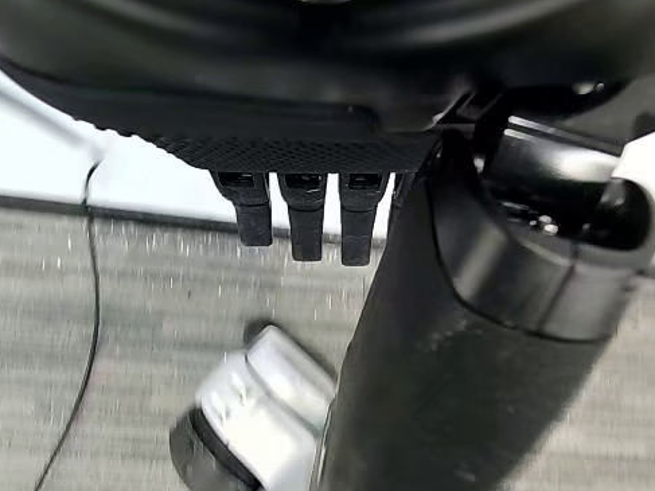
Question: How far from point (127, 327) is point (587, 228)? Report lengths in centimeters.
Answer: 68.4 centimeters

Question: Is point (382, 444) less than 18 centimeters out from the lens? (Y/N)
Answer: Y

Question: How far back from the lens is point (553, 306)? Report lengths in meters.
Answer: 0.054 meters

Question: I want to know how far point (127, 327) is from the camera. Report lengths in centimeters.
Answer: 63.7 centimeters

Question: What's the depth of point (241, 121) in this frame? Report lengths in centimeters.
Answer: 6.4 centimeters

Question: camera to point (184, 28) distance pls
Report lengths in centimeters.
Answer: 5.2 centimeters

